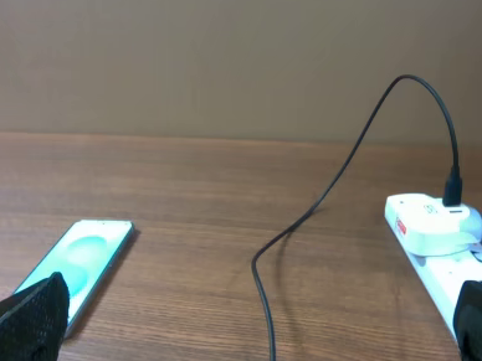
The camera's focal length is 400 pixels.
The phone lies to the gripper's left.
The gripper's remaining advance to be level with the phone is 0.236 meters.
